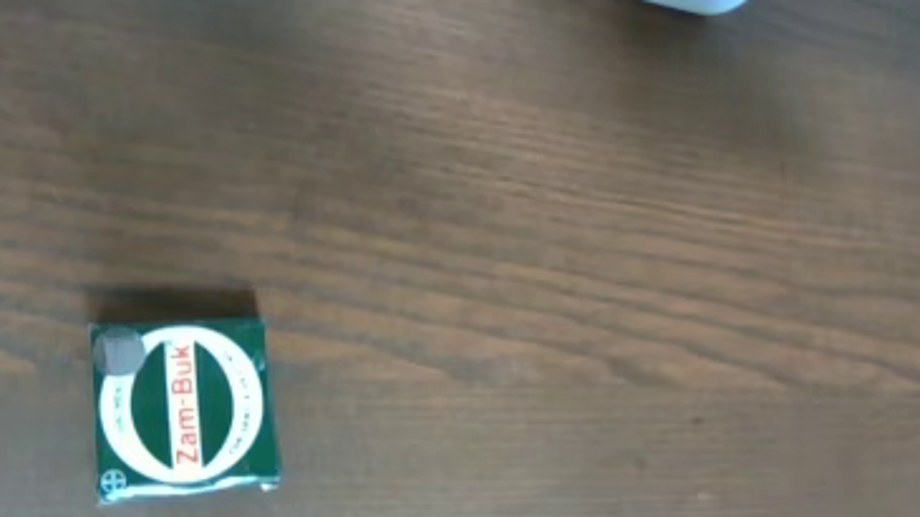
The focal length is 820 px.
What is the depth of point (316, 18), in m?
0.36
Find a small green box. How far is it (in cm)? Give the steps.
Position in the image: (180, 371)
Edge pixels: (96, 414), (269, 405)
Apparent size = √((269 - 96)² + (414 - 405)²) = 173 px
Physical size ≈ 5.9 cm
Depth = focal length · physical size / apparent size = 820 · 5.9 / 173 = 28.0 cm
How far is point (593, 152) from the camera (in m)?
0.40
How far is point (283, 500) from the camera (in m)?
0.32
